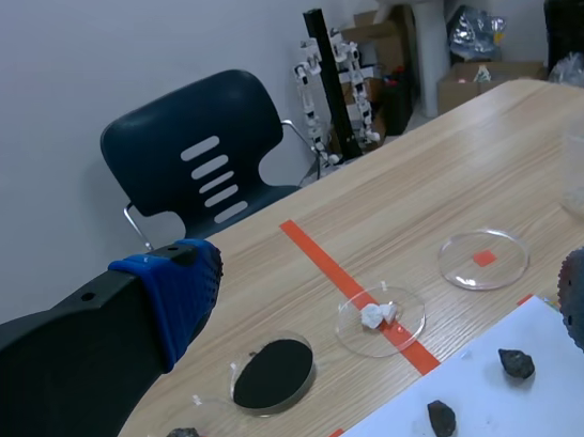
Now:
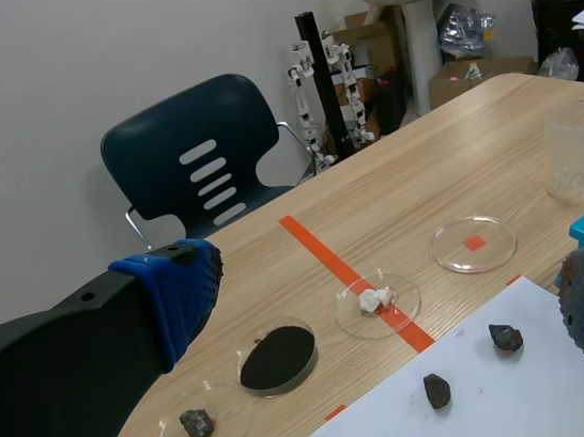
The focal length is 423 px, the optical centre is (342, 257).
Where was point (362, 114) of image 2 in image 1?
[368, 114]
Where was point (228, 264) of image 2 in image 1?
[227, 267]
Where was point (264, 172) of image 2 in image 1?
[267, 171]
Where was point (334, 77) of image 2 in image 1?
[341, 75]
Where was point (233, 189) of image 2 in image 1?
[235, 187]
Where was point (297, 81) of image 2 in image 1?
[304, 79]
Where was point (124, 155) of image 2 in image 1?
[124, 150]
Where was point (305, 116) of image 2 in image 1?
[310, 115]
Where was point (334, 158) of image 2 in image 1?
[338, 158]
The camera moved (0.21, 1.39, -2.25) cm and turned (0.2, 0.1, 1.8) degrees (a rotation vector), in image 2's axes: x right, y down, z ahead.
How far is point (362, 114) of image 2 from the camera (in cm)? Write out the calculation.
Same point in image 1: (368, 114)
Lens distortion: small
Without the rotation = (368, 114) rotated by (-0.2, -0.1, -1.8) degrees = (363, 115)
Shift in x = 363 − 362 = 1 px, too small to triangulate
Depth ≈ 220.2 cm
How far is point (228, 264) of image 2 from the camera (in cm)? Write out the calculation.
Same point in image 1: (227, 267)
Lens distortion: small
Without the rotation = (227, 267) rotated by (-0.2, -0.1, -1.8) degrees = (227, 272)
Shift in y = 272 − 264 = 8 px, too small to triangulate
Depth ≈ 57.9 cm
